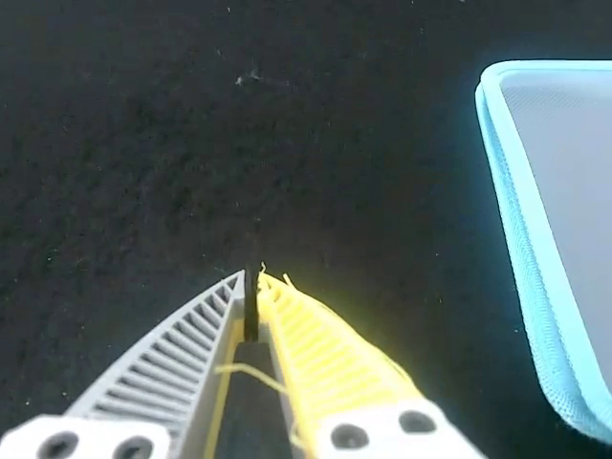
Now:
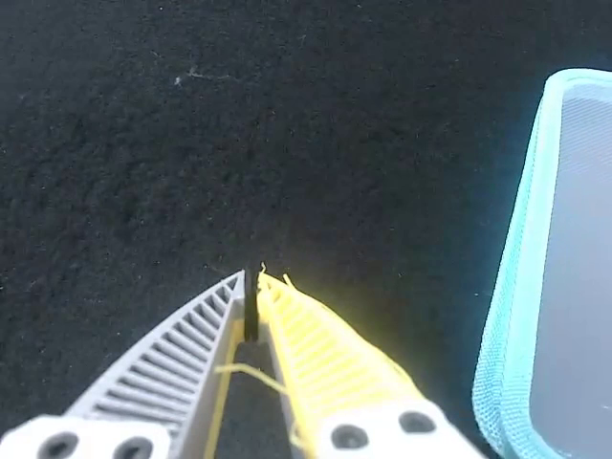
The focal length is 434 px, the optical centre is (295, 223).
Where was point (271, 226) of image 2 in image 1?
[316, 235]
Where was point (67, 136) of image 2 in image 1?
[127, 121]
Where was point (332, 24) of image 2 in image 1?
[394, 44]
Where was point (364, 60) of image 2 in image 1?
[423, 84]
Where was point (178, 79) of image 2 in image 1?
[239, 79]
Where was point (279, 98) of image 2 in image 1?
[336, 111]
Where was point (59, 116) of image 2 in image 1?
[121, 100]
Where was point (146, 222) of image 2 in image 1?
[196, 215]
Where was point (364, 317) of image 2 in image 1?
[402, 340]
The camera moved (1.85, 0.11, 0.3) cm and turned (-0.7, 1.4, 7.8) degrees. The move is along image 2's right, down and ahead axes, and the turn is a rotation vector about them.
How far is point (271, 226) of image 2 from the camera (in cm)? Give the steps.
In image 1: (316, 235)
Lens distortion: small
Without the rotation = (316, 235) rotated by (0.7, -1.4, -7.8) degrees = (306, 227)
Parallax in x = 306 - 271 = 35 px
Pixels from centre = 306 - 295 = 11 px
Depth = (focal length · move right - pixels from centre · move ahead) / parallax = (434 · 1.85 - 11 · 0.3) / 35 = (802.9 - 3.3) / 35 = 799.6 / 35 = 22.8 cm
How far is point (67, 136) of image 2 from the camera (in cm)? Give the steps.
In image 1: (127, 121)
Lens distortion: small
Without the rotation = (127, 121) rotated by (0.7, -1.4, -7.8) degrees = (101, 139)
Parallax in x = 101 - 67 = 34 px
Pixels from centre = 101 - 295 = -194 px
Depth = (focal length · move right - pixels from centre · move ahead) / parallax = (434 · 1.85 - (-194) · 0.3) / 34 = (802.9 - (-58.2)) / 34 = 861.1 / 34 = 25.3 cm
